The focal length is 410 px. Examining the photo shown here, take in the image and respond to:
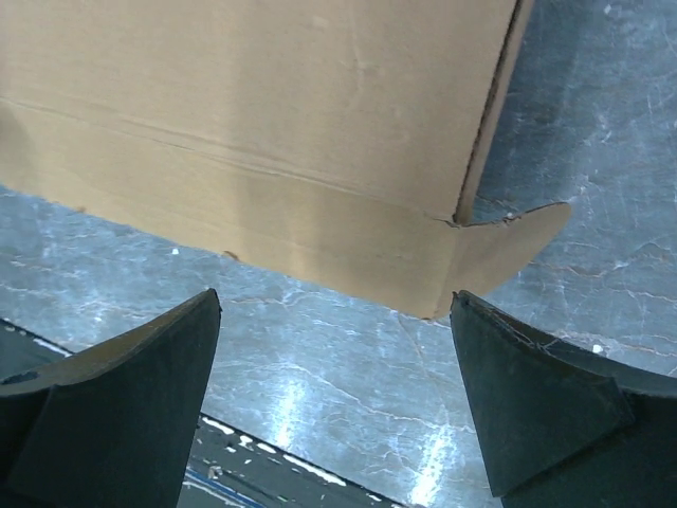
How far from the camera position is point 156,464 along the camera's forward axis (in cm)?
9.7

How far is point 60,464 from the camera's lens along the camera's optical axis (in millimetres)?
65

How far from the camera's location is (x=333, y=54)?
0.138 metres

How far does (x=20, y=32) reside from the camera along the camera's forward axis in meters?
0.171

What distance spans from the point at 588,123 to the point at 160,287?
27.2 cm

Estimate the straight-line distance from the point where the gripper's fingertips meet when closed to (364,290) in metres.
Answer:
0.026

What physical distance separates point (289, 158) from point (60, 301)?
0.282 m

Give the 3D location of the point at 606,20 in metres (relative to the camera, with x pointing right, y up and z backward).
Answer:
(0.109, 0.095, -0.166)

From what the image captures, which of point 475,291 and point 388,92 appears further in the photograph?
point 475,291

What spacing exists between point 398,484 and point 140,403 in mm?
232

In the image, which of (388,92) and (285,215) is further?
(285,215)

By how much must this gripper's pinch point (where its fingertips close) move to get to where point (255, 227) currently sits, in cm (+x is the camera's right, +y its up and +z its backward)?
(-3.3, 2.9, -2.4)

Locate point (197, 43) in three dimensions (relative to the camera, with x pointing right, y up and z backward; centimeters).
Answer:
(-5.2, 7.8, -15.2)

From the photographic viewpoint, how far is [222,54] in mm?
150

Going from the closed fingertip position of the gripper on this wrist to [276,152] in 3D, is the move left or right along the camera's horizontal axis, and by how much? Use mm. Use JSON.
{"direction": "left", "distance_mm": 21}

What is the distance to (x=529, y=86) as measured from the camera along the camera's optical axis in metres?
0.182

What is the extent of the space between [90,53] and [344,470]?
0.279 meters

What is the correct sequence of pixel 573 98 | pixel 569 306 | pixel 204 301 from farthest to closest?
pixel 569 306
pixel 573 98
pixel 204 301

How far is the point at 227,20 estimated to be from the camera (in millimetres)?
146

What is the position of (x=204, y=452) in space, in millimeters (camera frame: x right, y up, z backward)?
(-106, -156, -325)

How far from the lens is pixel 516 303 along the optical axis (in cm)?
21.1

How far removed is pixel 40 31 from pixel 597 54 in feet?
0.759

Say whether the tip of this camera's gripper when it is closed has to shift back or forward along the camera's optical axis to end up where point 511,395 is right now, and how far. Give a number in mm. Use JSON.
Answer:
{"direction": "back", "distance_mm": 51}

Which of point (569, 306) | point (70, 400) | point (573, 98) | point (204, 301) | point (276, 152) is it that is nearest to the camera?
point (70, 400)

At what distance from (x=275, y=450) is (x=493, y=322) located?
9.49 inches

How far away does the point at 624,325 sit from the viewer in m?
0.197
